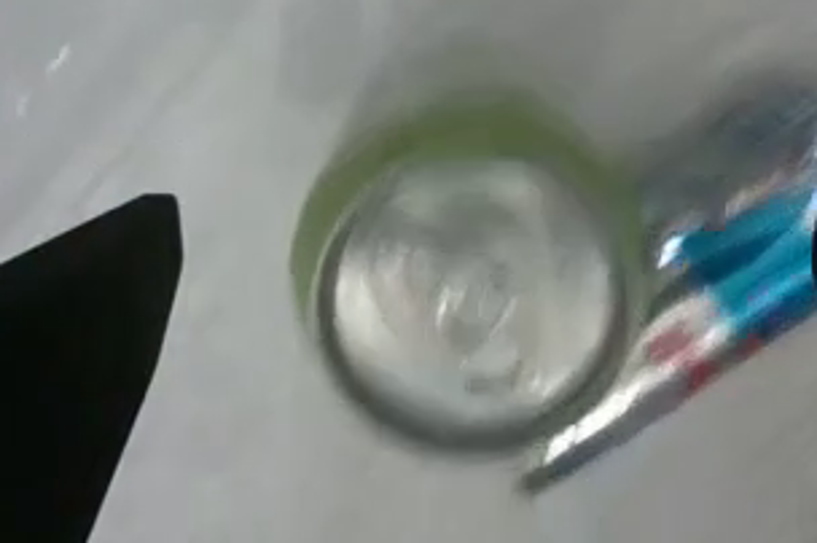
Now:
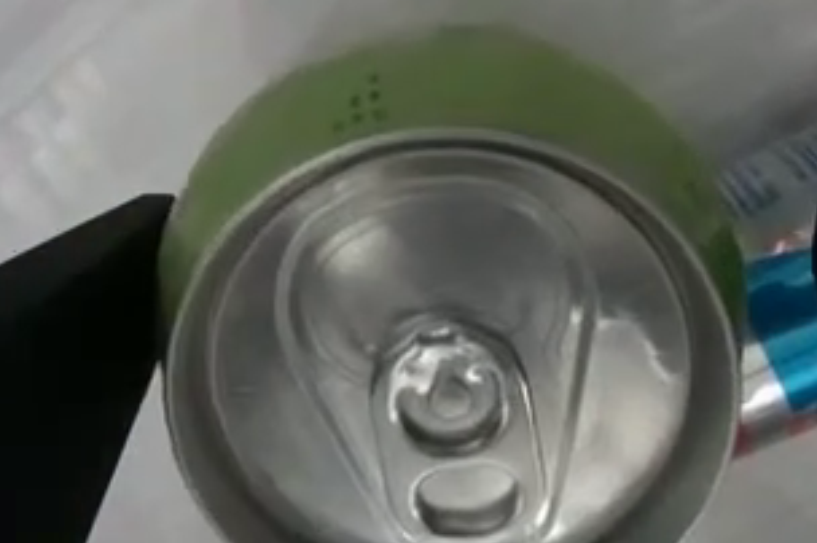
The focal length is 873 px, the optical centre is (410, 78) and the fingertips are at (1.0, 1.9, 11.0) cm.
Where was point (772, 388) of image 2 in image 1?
[727, 322]
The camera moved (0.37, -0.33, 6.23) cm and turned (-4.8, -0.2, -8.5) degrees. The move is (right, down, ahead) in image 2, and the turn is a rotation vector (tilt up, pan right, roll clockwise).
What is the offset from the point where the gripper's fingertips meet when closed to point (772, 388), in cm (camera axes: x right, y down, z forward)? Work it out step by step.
Match in image 1: (727, 322)
Lens distortion: small
With the camera's turn undone = (727, 322) rotated by (4.8, 0.2, 8.5) degrees = (690, 288)
Shift in y = 288 - 388 = -100 px
Pixels from centre = 288 - 78 = 210 px
Depth = (focal length * move down - pixels from centre * move ahead) / shift = (873 * (-0.33) - 210 * 6.23) / (-100) = (-288.09 - 1308.3) / (-100) = -1596.39 / (-100) = 16.0 cm
Right of the camera = (x - centre x) * depth / focal length = (772 - 410) * 16.0 / 873 = 6.6 cm
Down from the camera = (y - centre y) * depth / focal length = (388 - 78) * 16.0 / 873 = 5.7 cm
From the fingertips = (right, down, depth) - fingertips = (6.6, 5.7, 16.0) - (1.0, 1.9, 11.0) = (5.6, 3.8, 5.0) cm
Between the fingers? no
